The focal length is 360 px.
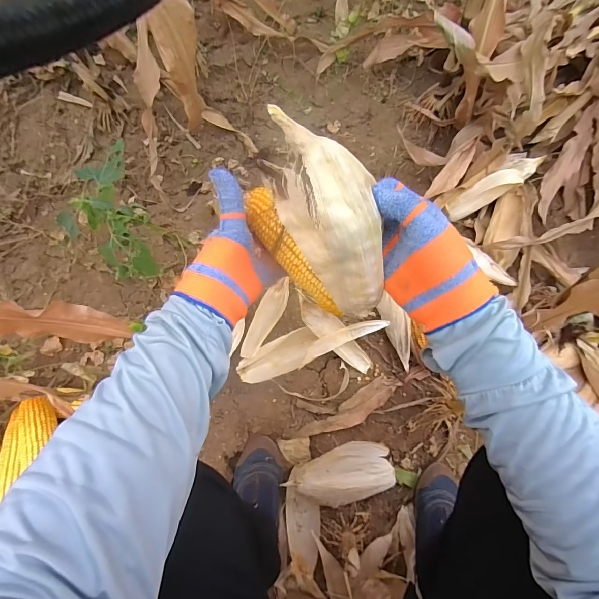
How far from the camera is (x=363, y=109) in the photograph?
0.940m

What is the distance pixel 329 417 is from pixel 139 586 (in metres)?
0.492

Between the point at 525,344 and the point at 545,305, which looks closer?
the point at 525,344

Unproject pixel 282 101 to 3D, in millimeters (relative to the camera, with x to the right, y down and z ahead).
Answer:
(-44, -523, 956)

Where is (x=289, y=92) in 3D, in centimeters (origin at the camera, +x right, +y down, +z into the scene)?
(-2.8, -55.3, 96.7)

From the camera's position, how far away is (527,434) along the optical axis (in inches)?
9.62

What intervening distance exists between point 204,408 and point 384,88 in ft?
3.212

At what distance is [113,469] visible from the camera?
230 millimetres

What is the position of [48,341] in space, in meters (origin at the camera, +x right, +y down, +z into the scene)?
(-0.532, 0.090, 0.766)

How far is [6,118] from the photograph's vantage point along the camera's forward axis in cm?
95.6

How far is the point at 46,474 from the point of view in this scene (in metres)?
0.222

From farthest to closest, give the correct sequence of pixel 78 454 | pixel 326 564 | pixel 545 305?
pixel 545 305 → pixel 326 564 → pixel 78 454

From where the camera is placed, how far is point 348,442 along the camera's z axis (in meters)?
0.693

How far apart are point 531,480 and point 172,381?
0.263 m

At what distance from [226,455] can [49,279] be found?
59.7cm

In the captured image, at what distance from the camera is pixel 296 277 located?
359 millimetres

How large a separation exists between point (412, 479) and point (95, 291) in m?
0.786

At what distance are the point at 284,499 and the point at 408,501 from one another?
228 mm

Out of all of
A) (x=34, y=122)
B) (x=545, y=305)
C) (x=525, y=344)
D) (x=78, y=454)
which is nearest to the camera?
(x=78, y=454)

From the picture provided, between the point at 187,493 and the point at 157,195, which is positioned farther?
the point at 157,195

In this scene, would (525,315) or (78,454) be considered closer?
(78,454)

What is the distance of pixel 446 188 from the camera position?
2.471ft

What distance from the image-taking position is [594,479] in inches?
8.83
